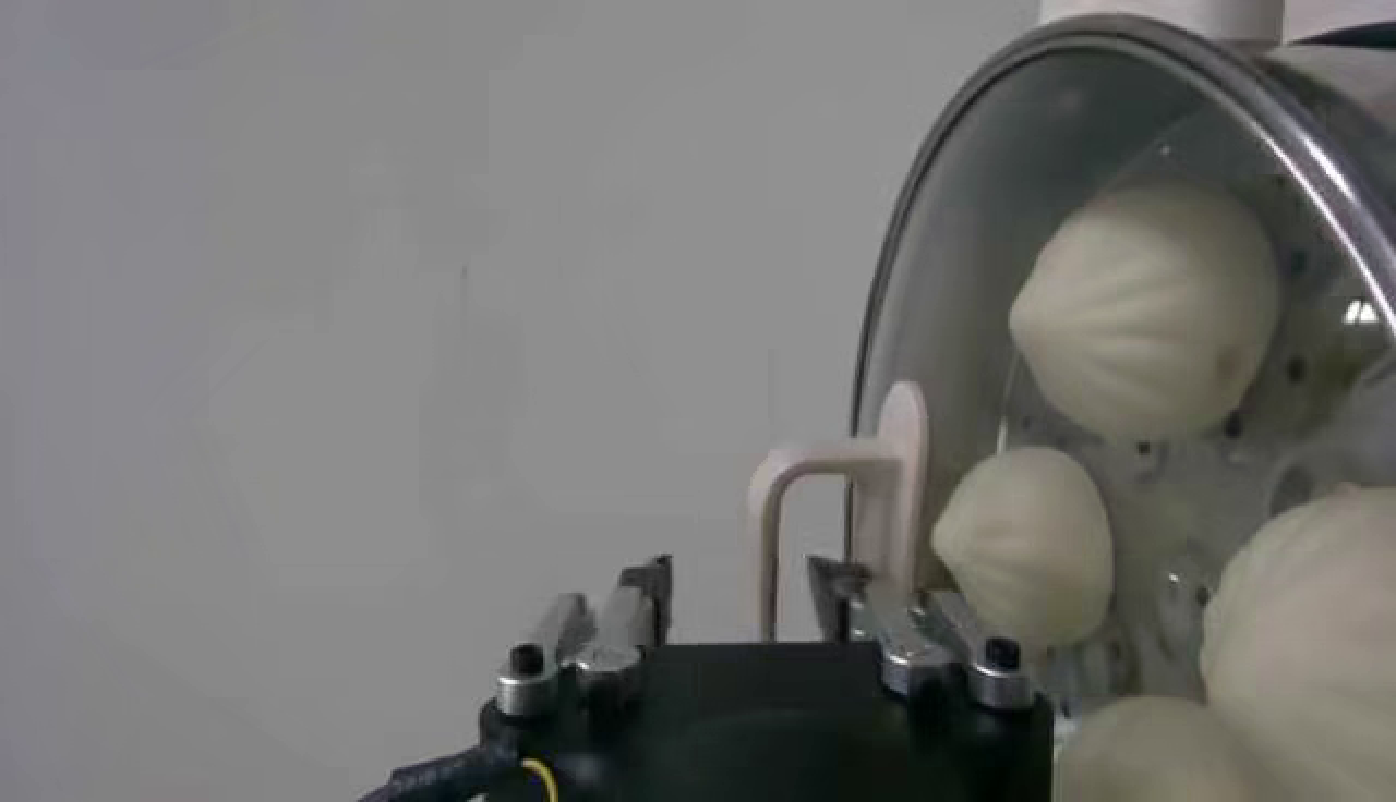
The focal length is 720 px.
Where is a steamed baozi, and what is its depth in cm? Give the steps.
Location: (1146, 280)
Edges: (1086, 428), (1209, 195)
Size in pixels = √((1209 - 1086)² + (428 - 195)²) = 263 px
True size ≈ 7.2 cm
Distance from the camera = focal length × true size / size in pixels = 720 × 7.2 / 263 = 19.7 cm
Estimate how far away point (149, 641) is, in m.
0.528
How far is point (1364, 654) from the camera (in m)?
0.122
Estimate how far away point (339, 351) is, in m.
0.515
